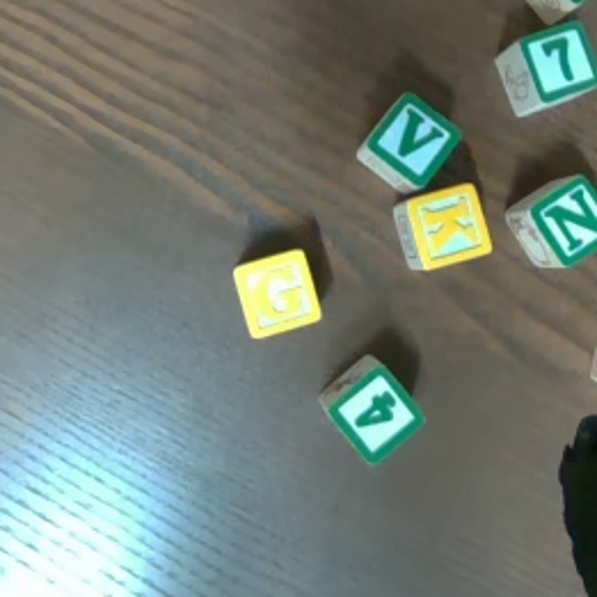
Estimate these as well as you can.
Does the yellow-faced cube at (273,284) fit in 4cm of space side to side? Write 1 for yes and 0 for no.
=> 1
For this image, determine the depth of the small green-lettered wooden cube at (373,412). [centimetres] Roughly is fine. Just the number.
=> 30
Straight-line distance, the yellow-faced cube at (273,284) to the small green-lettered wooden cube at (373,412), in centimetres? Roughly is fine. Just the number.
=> 7
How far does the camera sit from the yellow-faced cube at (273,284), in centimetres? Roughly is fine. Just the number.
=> 30
